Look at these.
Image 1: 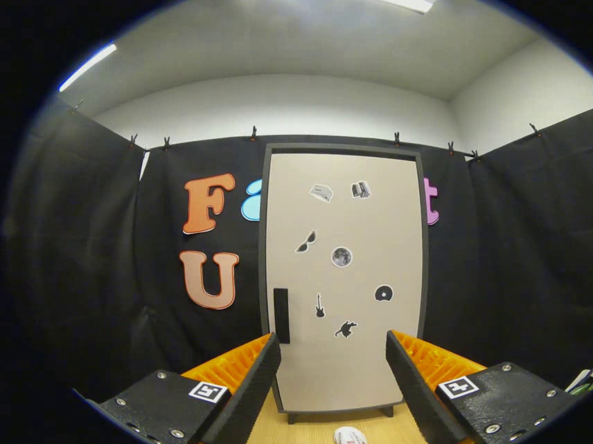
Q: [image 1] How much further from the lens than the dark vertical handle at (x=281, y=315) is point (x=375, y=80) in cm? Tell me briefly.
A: Just about 117.1 cm.
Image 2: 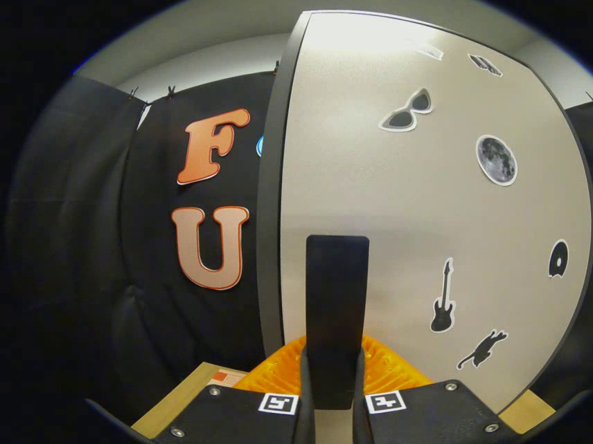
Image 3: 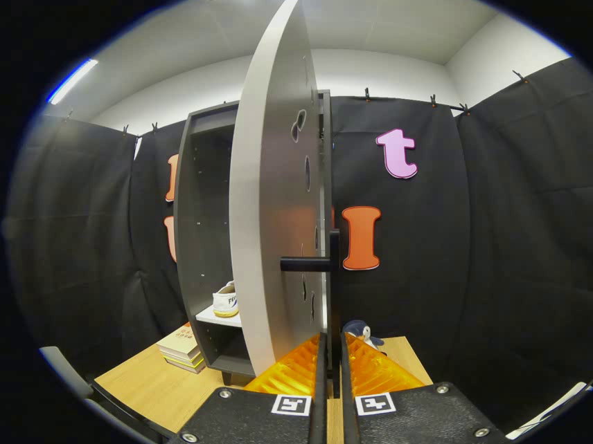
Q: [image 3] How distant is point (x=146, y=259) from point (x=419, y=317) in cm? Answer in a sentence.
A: I'd say 140.0 cm.
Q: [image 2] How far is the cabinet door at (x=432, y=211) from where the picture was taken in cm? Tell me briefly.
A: Depth: 13.3 cm.
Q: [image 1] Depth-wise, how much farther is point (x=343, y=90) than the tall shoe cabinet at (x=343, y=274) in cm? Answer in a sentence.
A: I'd say 107.9 cm.
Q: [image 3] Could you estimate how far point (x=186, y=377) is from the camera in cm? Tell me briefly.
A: Roughly 51.5 cm.
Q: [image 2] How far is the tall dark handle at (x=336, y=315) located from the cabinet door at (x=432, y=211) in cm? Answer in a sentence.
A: It comes to 10.0 cm.
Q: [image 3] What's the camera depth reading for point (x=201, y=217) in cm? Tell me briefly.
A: About 60.0 cm.
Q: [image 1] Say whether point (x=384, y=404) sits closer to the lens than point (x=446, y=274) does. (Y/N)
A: Y
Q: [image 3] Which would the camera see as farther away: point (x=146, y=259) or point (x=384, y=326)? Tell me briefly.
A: Point (x=146, y=259), I'd say.
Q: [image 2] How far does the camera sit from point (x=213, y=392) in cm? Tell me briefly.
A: Estimated at 5.8 cm.
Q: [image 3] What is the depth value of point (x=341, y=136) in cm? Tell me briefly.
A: About 92.9 cm from the camera.
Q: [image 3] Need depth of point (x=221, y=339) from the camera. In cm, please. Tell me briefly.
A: About 58.4 cm from the camera.
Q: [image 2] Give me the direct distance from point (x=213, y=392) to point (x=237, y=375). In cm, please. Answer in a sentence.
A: The distance is about 54.9 cm.
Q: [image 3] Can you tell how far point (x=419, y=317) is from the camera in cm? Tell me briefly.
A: 79.0 cm or so.
